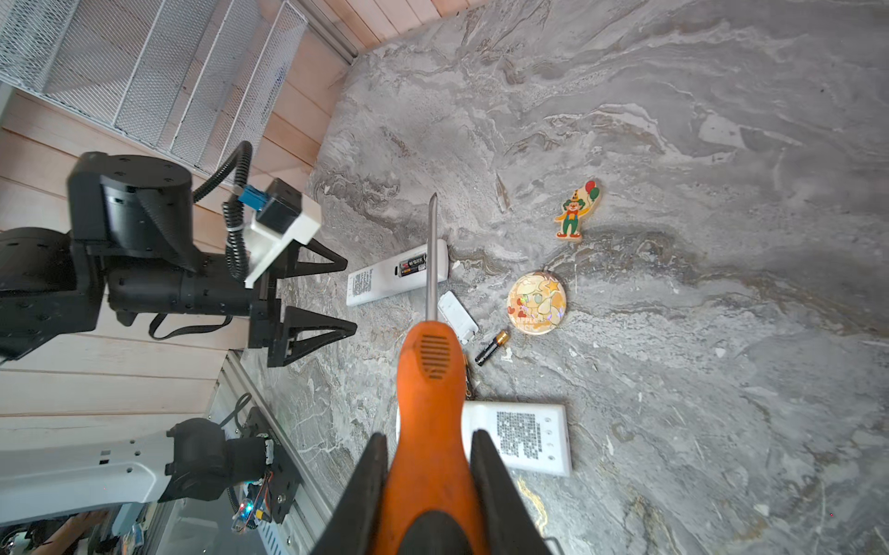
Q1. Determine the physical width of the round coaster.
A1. Close to 5.5 centimetres.

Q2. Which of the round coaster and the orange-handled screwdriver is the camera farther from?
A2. The round coaster is further away.

